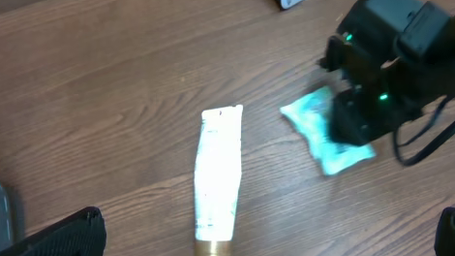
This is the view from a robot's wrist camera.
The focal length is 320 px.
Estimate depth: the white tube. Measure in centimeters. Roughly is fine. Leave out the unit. 45
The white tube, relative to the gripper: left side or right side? left
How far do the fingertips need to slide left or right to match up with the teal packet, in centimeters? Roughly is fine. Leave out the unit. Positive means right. 7
